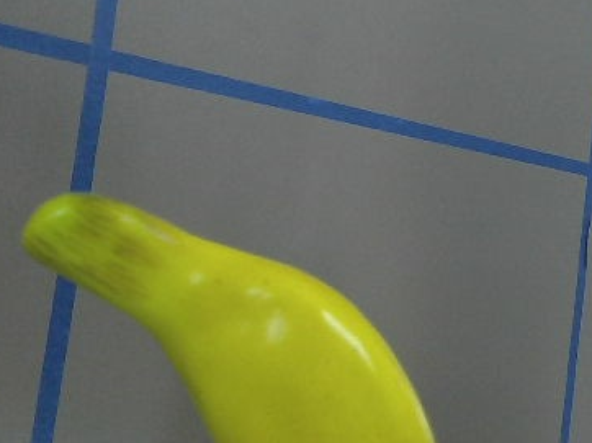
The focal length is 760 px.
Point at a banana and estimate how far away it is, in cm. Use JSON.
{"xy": [304, 398], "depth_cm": 13.0}
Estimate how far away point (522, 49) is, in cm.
53.1
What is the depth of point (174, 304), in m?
0.137
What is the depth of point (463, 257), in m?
0.503
